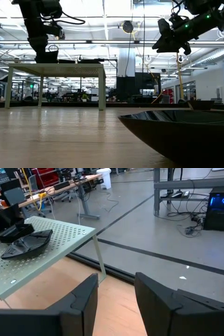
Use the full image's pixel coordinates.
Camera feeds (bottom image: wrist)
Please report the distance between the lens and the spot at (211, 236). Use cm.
195.8 centimeters
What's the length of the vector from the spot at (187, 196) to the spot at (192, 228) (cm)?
64.0 centimeters
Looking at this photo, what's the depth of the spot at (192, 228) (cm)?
217.5 centimeters
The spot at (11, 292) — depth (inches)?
9.2 inches
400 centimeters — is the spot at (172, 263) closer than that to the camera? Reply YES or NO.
YES
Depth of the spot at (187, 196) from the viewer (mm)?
2488 millimeters
